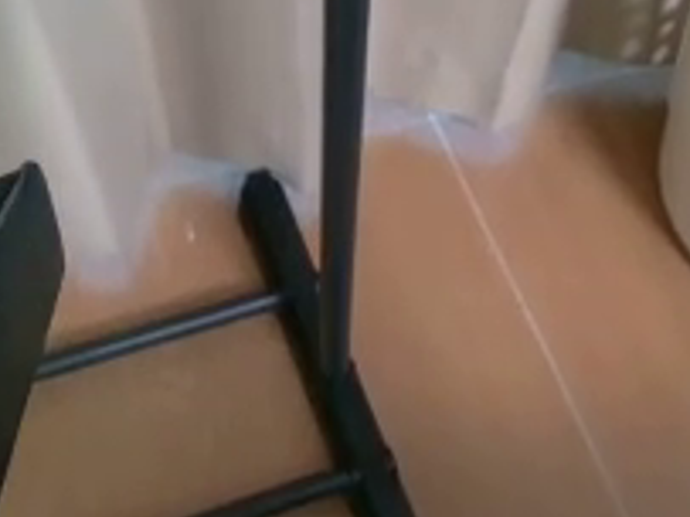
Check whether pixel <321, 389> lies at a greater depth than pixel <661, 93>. No.
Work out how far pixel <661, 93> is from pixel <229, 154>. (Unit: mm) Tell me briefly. I'd say 433 mm.
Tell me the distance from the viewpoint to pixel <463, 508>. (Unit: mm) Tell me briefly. It's 854 mm away.
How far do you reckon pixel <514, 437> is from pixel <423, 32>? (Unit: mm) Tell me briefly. I'd say 349 mm.
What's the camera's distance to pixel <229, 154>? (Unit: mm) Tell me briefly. About 973 mm from the camera.
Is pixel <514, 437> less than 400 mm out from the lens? No.
